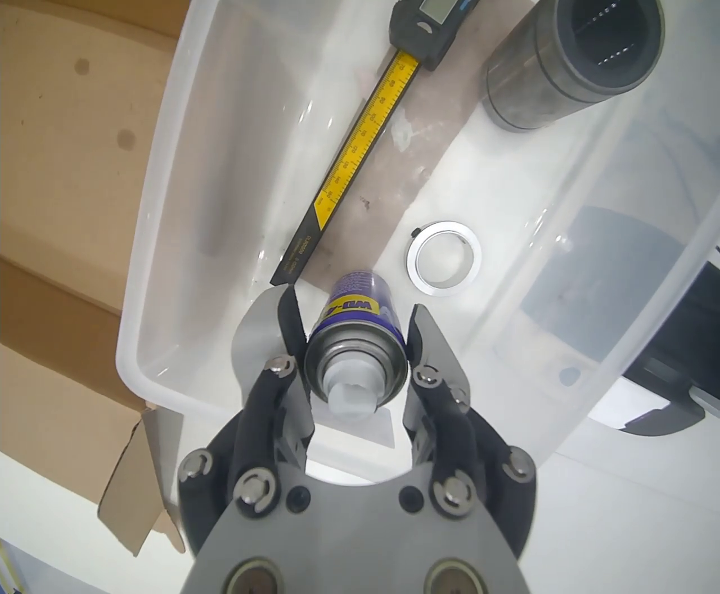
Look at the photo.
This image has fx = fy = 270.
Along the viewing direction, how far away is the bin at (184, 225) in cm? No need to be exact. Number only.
11

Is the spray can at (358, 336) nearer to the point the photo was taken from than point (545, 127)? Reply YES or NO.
YES

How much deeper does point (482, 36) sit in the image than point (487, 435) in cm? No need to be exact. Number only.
6

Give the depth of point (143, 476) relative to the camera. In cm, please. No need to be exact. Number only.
20

